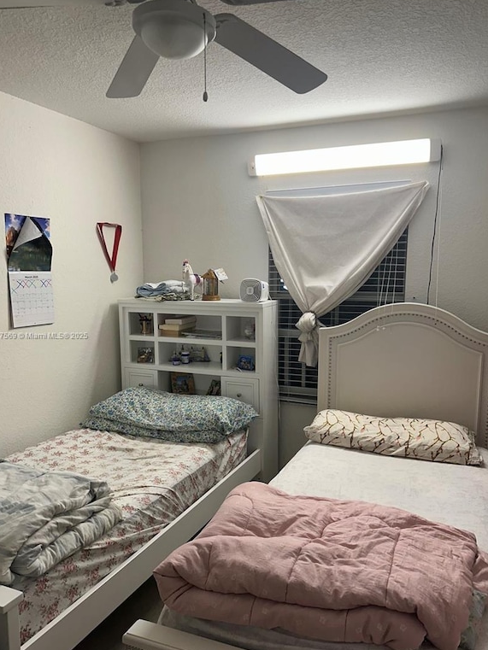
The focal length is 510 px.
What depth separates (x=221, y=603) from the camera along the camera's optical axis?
149 cm

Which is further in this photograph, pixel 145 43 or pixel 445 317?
pixel 445 317

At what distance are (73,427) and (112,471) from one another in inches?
32.6

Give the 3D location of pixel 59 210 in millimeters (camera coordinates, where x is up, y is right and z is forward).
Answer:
(693, -1119, 3136)

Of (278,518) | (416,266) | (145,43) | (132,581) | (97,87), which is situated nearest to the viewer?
(145,43)

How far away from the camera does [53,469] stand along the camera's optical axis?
2583 mm

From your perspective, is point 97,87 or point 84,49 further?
point 97,87

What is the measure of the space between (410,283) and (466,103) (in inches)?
41.9

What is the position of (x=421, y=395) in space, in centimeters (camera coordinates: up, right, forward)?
(-43, 108, 308)

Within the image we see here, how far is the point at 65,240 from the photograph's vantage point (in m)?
3.19

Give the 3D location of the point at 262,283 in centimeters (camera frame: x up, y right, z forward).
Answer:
(27, 12, 336)

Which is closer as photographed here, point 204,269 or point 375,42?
point 375,42

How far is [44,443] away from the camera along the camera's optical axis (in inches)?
114

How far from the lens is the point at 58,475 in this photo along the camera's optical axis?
2.08 meters

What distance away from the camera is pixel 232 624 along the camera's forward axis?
1505 mm

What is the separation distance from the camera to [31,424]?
298 cm

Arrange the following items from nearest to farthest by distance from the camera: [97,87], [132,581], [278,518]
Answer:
[278,518], [132,581], [97,87]

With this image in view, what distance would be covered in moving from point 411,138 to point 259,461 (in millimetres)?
2253

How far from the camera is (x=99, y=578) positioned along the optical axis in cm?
198

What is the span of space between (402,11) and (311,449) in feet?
6.85

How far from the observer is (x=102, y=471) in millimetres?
2590

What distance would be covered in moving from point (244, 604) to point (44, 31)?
7.15 ft

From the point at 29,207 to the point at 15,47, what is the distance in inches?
36.7
